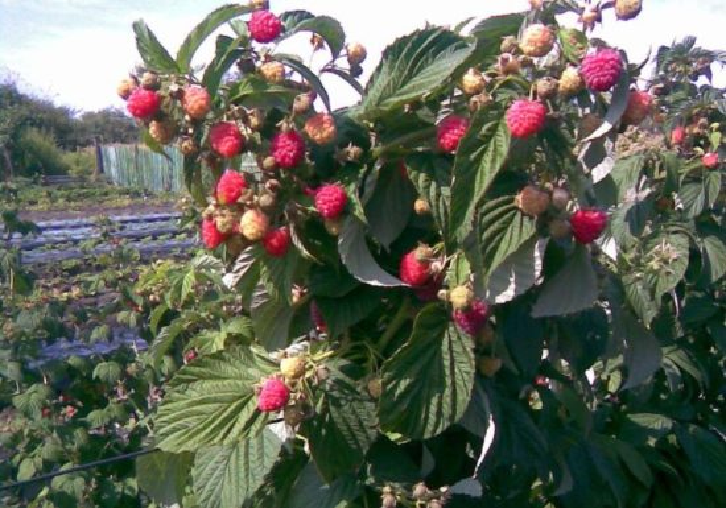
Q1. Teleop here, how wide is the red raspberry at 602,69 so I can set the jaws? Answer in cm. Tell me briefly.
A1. The red raspberry at 602,69 measures 1.9 cm across.

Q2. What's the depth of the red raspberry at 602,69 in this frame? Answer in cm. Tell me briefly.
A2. From where the picture was taken, the red raspberry at 602,69 is about 66.9 cm away.

